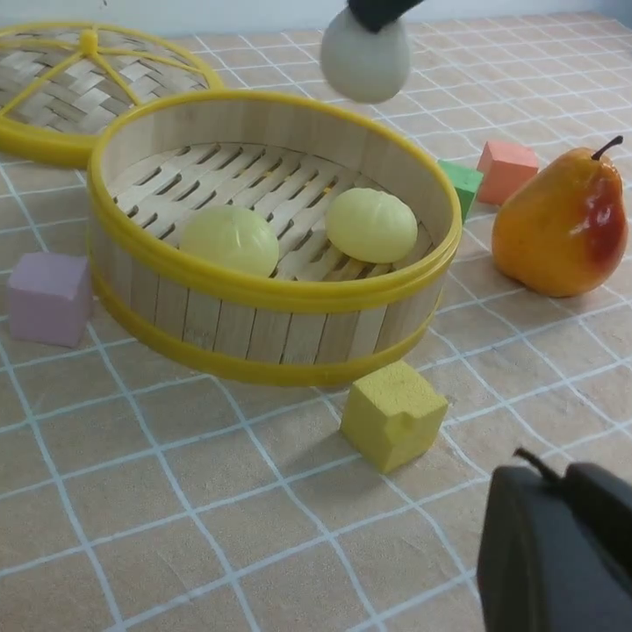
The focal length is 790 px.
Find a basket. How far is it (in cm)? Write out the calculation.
Position in the image: (273, 290)
Edges: (92, 205), (445, 272)
Apparent size = √((445 − 92)² + (272 − 205)²) = 359 px
True size ≈ 19.6 cm
Depth = focal length × true size ÷ apparent size = 790 × 19.6 ÷ 359 = 43.1 cm
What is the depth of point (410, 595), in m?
0.346
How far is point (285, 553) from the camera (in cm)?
35.2
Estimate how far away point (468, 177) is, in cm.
58.4
